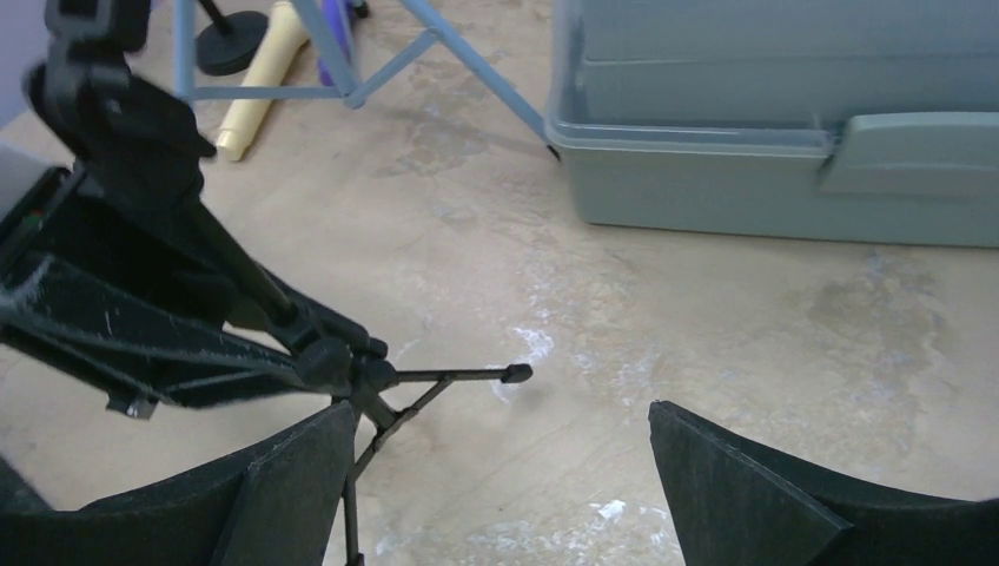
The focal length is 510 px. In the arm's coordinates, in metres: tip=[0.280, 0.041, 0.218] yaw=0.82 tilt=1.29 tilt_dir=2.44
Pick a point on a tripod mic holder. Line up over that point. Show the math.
Tripod mic holder: at (130, 276)
Spot straight below the gripper: (560, 517)
Gap right in the picture ~ -0.138 m
Gap up in the picture ~ 0.057 m
Picture right, in the arm's axes = (cos(yaw), sin(yaw)) = (cos(0.82), sin(0.82)) = (0.682, 0.731)
Picture up, in the arm's axes = (-sin(yaw), cos(yaw)) = (-0.731, 0.682)
Move = gap right * picture right + gap up * picture up = -0.138 * (0.682, 0.731) + 0.057 * (-0.731, 0.682) = (-0.136, -0.062) m
Goal = tip + move = (0.280, 0.041) + (-0.136, -0.062) = (0.144, -0.021) m
Length of the move = sqrt((-0.136)**2 + (-0.062)**2) = 0.149 m
Lined up already (within 0.02 m)? 0.149 >= 0.02, so no
